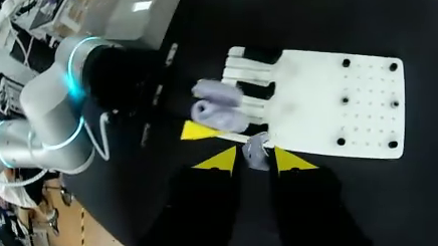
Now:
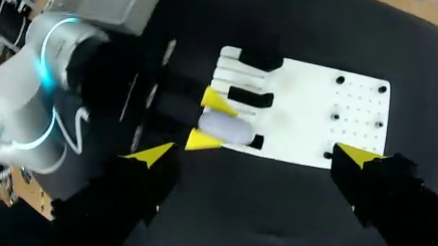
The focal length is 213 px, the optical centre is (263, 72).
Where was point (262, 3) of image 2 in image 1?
[265, 3]
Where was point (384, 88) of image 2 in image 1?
[395, 66]
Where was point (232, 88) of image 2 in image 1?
[238, 83]
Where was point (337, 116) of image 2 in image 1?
[347, 100]
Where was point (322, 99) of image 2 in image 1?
[330, 84]
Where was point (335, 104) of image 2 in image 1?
[344, 88]
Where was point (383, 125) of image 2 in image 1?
[399, 104]
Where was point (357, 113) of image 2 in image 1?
[369, 95]
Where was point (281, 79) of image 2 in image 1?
[287, 70]
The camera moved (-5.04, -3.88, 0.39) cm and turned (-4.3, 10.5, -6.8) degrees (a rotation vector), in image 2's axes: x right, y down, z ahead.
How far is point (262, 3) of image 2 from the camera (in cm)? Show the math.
In image 1: (265, 3)
Lens distortion: small
With the camera's turn undone = (265, 3) rotated by (4.3, -10.5, 6.8) degrees = (235, -18)
Disparity in x = 235 - 262 = -27 px
Pixels from centre = 235 - 263 = -28 px
Depth = (focal length × move right - pixels from centre × move ahead) / disparity = (213 × (-5.04) - (-28) × 0.39) / (-27) = (-1073.52 - (-10.92)) / (-27) = -1062.6 / (-27) = 39.4 cm
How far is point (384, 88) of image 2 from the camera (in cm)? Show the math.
In image 1: (395, 66)
Lens distortion: too large to triangulate
Depth ≈ 31.6 cm
